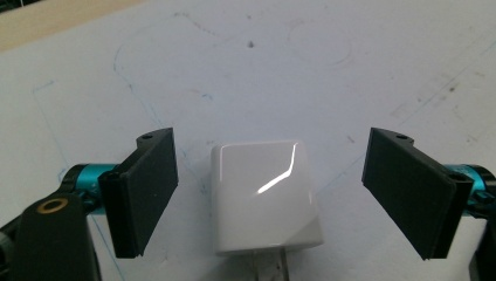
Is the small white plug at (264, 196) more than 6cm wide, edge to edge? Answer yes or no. No.
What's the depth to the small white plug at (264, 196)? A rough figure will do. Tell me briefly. The estimated depth of the small white plug at (264, 196) from the camera is 11cm.
